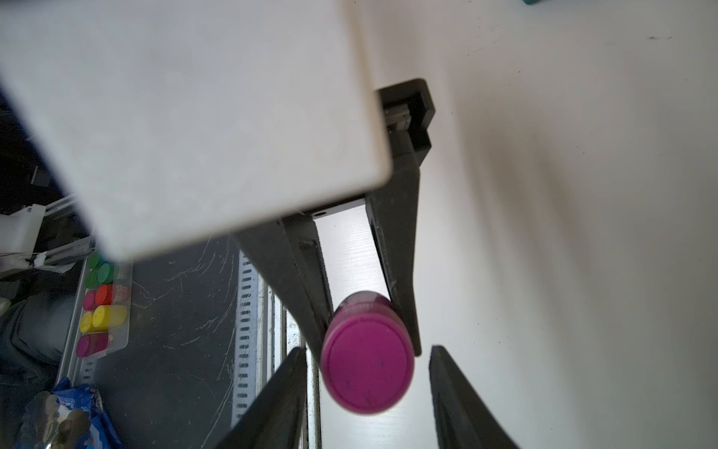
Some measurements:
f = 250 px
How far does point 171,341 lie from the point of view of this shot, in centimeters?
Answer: 40.3 centimeters
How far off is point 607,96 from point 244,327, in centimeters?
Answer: 50.5 centimeters
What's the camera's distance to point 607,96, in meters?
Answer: 0.261 meters
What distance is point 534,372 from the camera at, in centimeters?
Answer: 23.1 centimeters
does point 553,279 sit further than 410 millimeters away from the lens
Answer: No
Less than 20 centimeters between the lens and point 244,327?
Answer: No
